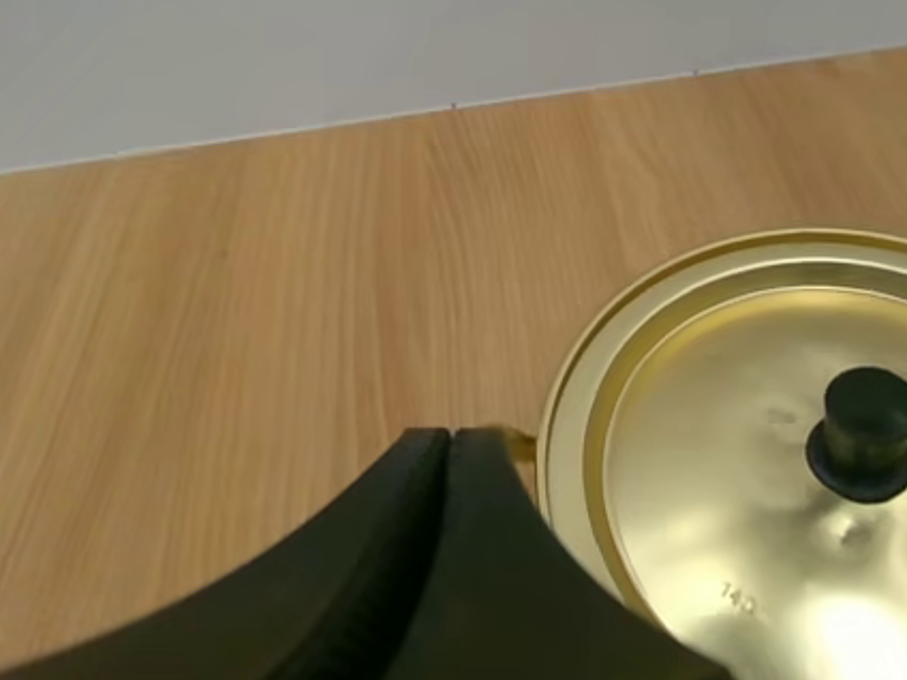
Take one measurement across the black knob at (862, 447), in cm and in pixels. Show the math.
Actual size ≈ 3.4 cm
Edge pixels: (858, 501), (869, 369)
Size in pixels = √((869 - 858)² + (501 - 369)²) = 132 px
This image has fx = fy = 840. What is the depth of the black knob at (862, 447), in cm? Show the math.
Distance = focal length · actual size / size in pixels = 840 · 3.4 / 132 = 21.6 cm
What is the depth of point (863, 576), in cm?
20.0
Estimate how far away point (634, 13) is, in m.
0.44
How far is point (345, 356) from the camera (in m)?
0.36
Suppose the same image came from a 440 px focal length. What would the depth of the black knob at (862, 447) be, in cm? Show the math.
Distance = focal length · actual size / size in pixels = 440 · 3.4 / 132 = 11.3 cm
